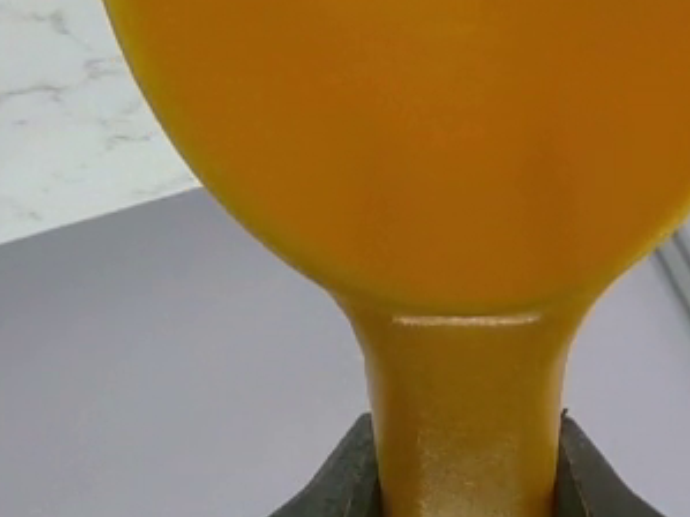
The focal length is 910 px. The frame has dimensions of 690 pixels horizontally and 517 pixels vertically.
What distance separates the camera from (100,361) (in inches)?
23.55

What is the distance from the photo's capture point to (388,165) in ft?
0.28

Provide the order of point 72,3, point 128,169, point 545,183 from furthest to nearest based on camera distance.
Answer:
point 128,169
point 72,3
point 545,183

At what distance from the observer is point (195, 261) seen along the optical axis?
2.100ft

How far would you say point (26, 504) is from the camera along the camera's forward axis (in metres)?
0.56

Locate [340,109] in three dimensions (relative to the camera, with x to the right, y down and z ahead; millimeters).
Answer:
(0, -13, 83)

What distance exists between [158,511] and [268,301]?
158 mm

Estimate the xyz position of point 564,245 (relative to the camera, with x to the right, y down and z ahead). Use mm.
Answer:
(21, -1, 85)

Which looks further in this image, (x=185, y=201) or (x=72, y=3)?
(x=185, y=201)

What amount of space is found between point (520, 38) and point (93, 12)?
1.056 feet

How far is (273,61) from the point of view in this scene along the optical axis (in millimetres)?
82

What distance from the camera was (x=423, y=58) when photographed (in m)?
0.08

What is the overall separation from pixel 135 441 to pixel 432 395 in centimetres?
51.8

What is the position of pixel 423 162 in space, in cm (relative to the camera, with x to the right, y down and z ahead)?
(0.7, -0.9, 8.4)

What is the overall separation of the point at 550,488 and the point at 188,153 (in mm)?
56

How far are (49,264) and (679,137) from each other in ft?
1.88

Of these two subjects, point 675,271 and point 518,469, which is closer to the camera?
point 518,469

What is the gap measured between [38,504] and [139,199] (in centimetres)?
19.0

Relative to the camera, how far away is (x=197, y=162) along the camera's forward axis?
0.289 feet

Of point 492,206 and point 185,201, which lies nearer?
point 492,206

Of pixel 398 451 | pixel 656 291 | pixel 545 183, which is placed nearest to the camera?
pixel 545 183

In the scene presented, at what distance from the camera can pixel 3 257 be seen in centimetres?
60.1

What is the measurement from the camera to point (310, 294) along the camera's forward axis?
658 millimetres
